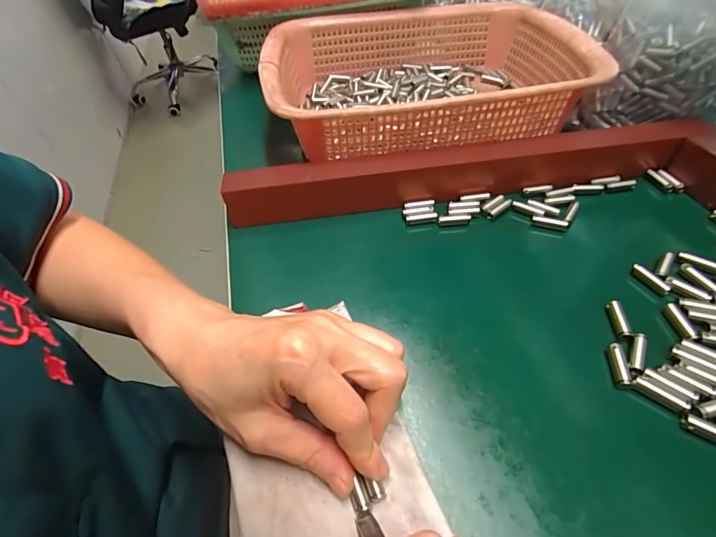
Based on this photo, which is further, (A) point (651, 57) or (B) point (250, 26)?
(B) point (250, 26)

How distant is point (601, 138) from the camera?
0.990 ft

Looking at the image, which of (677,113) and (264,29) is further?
(264,29)

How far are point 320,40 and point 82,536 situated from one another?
46.4 cm

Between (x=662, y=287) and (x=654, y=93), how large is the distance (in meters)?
0.180

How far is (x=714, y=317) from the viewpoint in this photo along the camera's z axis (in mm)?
228

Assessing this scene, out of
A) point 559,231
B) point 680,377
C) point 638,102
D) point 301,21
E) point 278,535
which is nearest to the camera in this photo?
point 278,535

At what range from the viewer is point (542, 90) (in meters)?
0.291

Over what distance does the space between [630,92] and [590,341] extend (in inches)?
12.34

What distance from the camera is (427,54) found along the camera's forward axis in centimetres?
45.4

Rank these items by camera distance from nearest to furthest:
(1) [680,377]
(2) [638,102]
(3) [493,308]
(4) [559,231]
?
(1) [680,377] → (4) [559,231] → (2) [638,102] → (3) [493,308]

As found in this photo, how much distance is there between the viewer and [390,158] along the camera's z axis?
0.296 m

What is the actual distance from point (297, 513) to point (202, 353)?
3.32 inches

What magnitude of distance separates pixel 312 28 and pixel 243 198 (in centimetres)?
25.1

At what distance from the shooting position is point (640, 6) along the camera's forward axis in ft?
1.138

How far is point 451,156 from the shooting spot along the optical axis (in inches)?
11.69

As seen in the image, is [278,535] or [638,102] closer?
[278,535]

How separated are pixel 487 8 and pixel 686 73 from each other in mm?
222

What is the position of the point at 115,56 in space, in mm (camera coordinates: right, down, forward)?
(-1345, -1176, 2124)

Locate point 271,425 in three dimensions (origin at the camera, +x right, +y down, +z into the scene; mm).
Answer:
(-39, 71, 176)

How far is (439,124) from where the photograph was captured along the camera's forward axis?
1.031 feet

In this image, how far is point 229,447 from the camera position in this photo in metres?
0.196

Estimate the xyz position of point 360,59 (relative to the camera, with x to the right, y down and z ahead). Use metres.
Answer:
(0.004, -0.248, 0.451)
